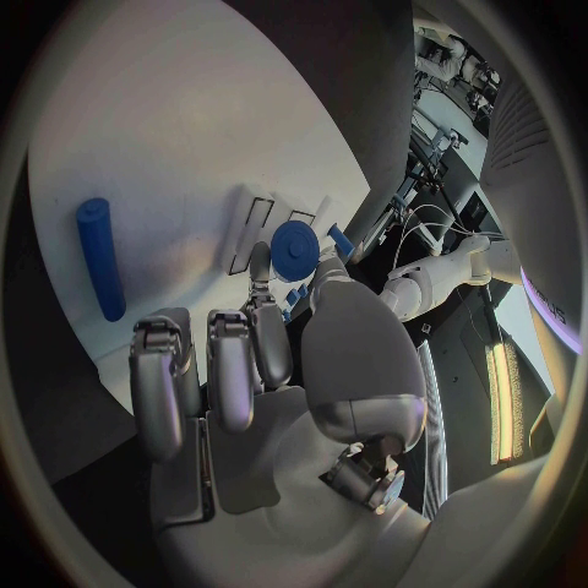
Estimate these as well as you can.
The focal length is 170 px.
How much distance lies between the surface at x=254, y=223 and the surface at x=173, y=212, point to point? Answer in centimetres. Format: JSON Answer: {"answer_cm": 5.2}
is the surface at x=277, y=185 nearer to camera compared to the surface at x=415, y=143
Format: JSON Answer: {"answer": true}
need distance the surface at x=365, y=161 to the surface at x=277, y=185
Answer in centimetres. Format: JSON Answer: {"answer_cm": 16.0}
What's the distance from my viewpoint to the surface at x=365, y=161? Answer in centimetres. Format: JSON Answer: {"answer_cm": 19.0}
